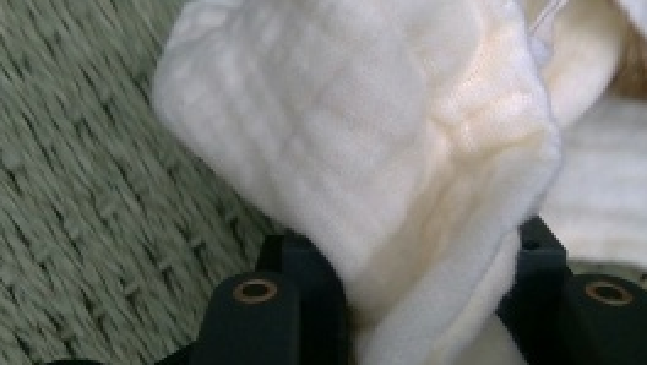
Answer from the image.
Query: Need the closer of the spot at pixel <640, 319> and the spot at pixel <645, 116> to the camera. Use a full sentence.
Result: Of the spot at pixel <640, 319> and the spot at pixel <645, 116>, the one in front from the camera's view is the spot at pixel <640, 319>.
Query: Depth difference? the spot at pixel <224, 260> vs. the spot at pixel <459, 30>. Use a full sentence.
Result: The camera's distance to the spot at pixel <224, 260> is greater than its distance to the spot at pixel <459, 30> by 6.4 centimeters.
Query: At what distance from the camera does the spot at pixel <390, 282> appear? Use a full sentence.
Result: In this image, the depth of the spot at pixel <390, 282> is roughly 8.1 centimeters.
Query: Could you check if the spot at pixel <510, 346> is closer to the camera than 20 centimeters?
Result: yes
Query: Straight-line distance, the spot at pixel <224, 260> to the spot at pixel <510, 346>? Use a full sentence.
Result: From the spot at pixel <224, 260> to the spot at pixel <510, 346> it is 9.1 centimeters.
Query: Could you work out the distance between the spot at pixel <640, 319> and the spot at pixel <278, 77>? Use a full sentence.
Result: Going straight from the spot at pixel <640, 319> to the spot at pixel <278, 77> covers 6.6 centimeters.
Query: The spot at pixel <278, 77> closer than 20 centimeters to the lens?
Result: yes
